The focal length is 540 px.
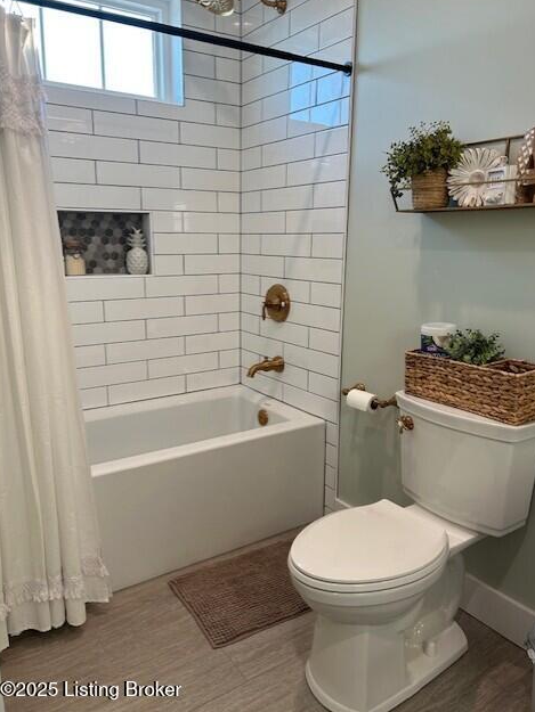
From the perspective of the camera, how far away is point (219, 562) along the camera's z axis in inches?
91.8

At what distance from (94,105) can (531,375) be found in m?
2.14

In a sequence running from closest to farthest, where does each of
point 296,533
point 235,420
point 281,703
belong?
point 281,703 < point 296,533 < point 235,420

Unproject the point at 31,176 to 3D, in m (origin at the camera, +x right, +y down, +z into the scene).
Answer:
(-0.70, -0.54, 1.61)

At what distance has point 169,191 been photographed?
273 centimetres

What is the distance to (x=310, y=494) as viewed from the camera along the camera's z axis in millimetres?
2612

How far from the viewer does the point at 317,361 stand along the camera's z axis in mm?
2548

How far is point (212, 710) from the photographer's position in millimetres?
1619

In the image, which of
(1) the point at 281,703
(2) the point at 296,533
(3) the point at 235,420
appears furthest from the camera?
(3) the point at 235,420

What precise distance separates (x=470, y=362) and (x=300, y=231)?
3.71ft

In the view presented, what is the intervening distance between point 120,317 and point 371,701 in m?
1.95

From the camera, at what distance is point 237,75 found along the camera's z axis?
2820 millimetres

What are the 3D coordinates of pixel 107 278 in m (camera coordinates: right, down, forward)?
(-0.78, -0.38, 2.64)

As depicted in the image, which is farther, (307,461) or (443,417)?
(307,461)

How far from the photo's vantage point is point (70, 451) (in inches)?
70.7

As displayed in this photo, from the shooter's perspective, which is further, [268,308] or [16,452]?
[268,308]

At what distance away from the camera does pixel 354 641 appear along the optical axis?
62.0 inches

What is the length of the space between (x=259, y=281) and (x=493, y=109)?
146 centimetres

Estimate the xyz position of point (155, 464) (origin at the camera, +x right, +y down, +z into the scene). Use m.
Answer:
(-0.44, 0.43, 2.14)

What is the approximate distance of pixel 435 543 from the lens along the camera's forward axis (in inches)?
62.9

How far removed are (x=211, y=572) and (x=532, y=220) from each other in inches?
70.0

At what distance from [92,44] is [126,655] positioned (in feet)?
8.67

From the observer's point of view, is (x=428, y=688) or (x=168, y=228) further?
(x=168, y=228)
